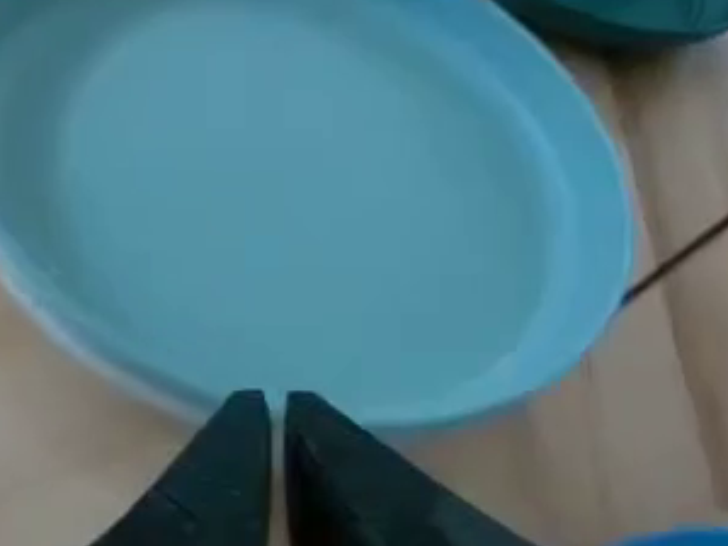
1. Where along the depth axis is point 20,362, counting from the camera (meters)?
0.175 meters
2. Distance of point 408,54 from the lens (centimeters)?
25.5 centimeters
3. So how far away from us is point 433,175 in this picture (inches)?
9.2 inches
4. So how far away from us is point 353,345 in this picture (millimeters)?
194 millimeters
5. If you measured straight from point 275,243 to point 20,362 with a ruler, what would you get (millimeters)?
71 millimeters
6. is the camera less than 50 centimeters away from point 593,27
yes
